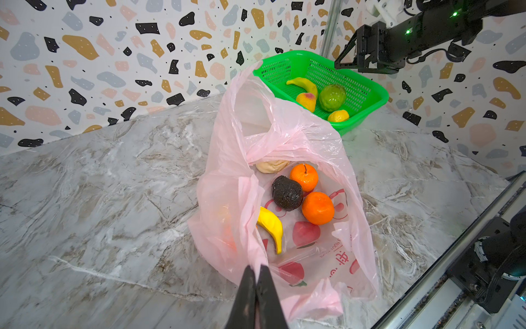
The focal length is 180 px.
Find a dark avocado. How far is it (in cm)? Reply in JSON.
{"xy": [287, 192], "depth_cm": 36.3}
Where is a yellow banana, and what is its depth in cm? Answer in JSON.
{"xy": [269, 222], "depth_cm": 35.1}
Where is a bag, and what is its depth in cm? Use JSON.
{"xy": [271, 132], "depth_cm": 21.6}
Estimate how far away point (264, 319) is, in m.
0.062
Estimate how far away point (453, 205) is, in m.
0.413
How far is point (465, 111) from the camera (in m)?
0.532
